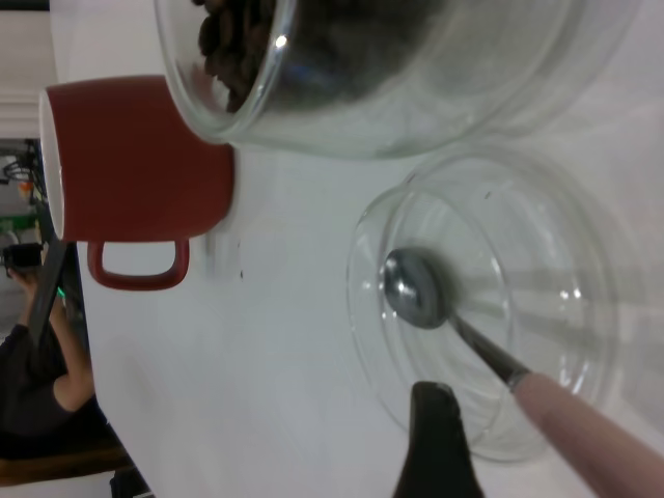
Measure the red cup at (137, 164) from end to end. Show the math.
Real size ≈ 12.5 cm
Edges: (130, 76), (149, 289)
Apparent size = √((149 − 130)² + (289 − 76)²) = 214 px
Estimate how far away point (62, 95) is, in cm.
31.7
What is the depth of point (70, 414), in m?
2.013
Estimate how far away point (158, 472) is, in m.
0.640
